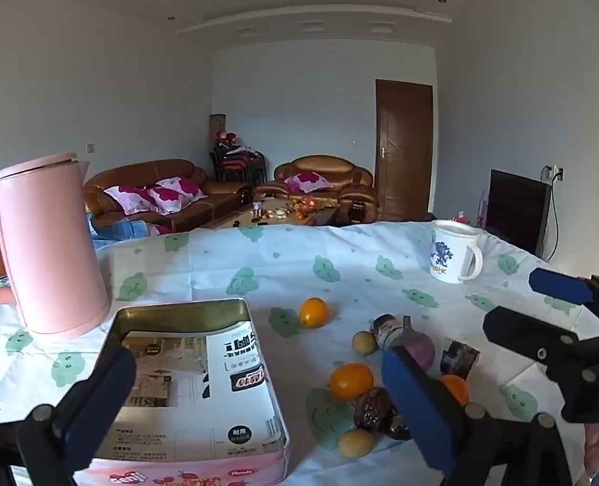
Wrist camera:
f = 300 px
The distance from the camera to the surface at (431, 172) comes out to 4.11 m.
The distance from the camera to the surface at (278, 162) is 4.48 m.
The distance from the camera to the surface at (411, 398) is 0.08 m.
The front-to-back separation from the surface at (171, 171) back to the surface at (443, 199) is 0.61 m.
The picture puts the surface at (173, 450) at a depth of 0.17 m.
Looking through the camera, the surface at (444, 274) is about 0.49 m away.
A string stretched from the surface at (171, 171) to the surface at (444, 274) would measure 3.36 m.
